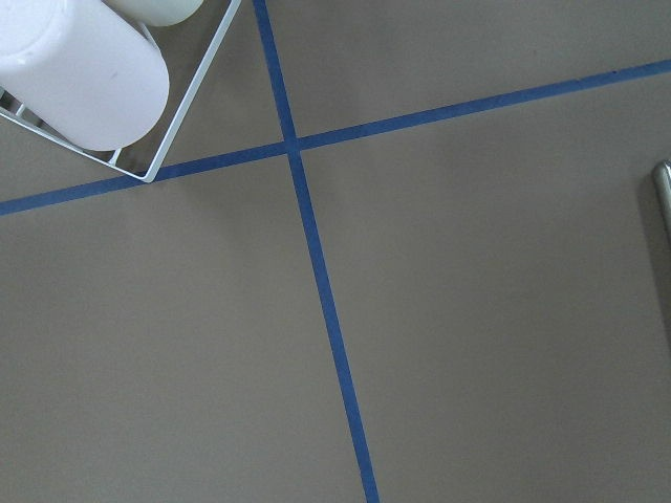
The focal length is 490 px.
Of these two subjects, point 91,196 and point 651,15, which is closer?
point 91,196

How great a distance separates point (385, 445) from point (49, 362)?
0.258 metres

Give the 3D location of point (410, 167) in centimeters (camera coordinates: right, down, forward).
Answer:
(5.8, -6.8, 37.9)

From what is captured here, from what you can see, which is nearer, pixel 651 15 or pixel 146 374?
pixel 146 374

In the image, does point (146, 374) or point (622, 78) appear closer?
point (146, 374)

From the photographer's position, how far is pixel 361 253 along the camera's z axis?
1.230 feet

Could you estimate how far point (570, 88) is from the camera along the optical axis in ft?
1.271

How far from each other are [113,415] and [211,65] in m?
0.274

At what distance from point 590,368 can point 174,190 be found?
349 mm

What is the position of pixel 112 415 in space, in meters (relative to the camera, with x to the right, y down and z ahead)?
(-0.166, 0.120, 0.361)

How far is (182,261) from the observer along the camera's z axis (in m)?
0.369

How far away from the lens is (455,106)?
383 mm

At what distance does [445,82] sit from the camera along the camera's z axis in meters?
0.383

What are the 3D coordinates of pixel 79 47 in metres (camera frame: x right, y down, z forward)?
(-0.117, -0.094, 0.220)

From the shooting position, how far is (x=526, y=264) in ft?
1.246

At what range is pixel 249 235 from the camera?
0.372 meters

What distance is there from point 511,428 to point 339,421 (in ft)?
0.434

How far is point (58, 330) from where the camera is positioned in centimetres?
36.2

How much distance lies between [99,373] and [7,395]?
0.225 ft

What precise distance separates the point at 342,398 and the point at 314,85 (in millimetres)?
242

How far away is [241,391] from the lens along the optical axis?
0.366 meters
